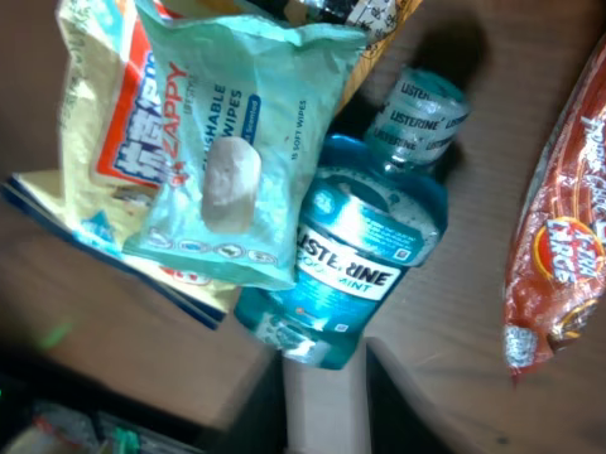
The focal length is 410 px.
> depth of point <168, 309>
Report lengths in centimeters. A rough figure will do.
Its depth is about 32 cm.
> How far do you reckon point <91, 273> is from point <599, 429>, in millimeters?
roughly 368 mm
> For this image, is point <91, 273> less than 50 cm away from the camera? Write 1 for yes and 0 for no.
1
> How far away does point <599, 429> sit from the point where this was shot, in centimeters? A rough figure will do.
About 25 cm.
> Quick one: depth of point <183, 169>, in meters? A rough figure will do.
Roughly 0.16 m.
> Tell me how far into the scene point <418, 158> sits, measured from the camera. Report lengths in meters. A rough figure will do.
Looks like 0.16 m.
